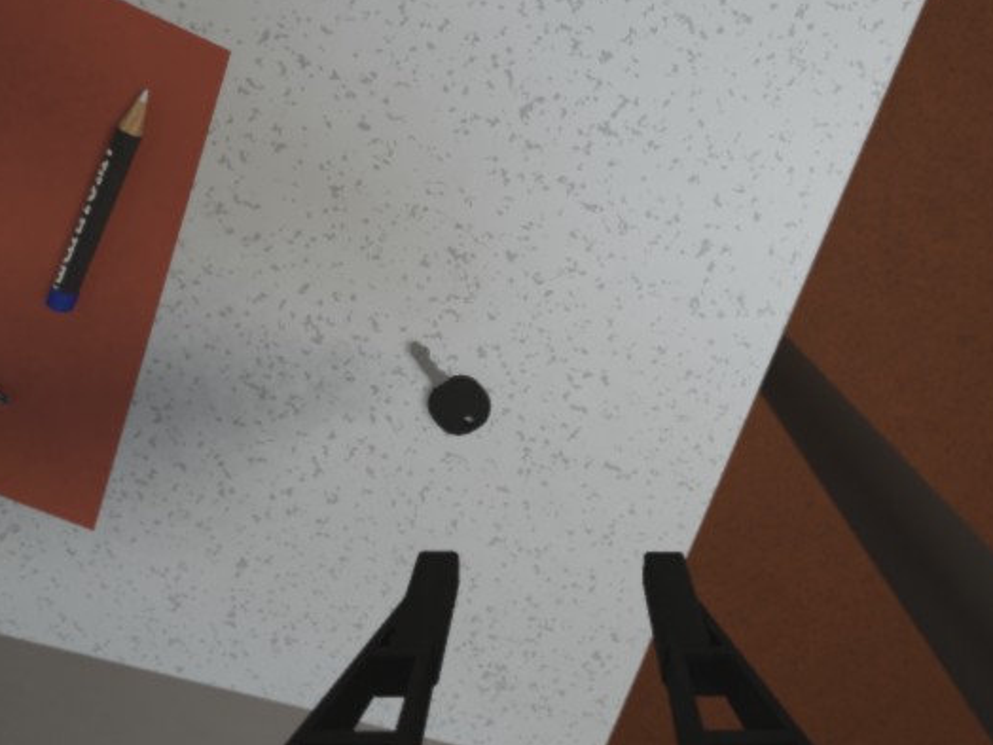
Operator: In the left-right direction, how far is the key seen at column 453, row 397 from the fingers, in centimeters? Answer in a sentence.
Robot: The off-center distance of the key seen at column 453, row 397 from the gripper centerline is 3.8 centimeters to the left.
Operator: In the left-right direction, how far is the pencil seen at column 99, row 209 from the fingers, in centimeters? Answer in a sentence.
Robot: The off-center distance of the pencil seen at column 99, row 209 from the gripper centerline is 15.7 centimeters to the left.
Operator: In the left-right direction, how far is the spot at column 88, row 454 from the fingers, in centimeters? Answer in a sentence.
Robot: The off-center distance of the spot at column 88, row 454 from the gripper centerline is 18.8 centimeters to the left.
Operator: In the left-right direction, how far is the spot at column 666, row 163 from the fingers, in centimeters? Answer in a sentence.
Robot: The off-center distance of the spot at column 666, row 163 from the gripper centerline is 4.0 centimeters to the right.
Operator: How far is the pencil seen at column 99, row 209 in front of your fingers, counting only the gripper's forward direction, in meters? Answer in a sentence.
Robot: Looking down the gripper's axis, the fingertips are behind the pencil seen at column 99, row 209 by 0.118 meters.
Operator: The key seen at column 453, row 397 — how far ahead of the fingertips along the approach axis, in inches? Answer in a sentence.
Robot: Measured along the approach axis, the fingertips are short of the key seen at column 453, row 397 by 4.8 inches.
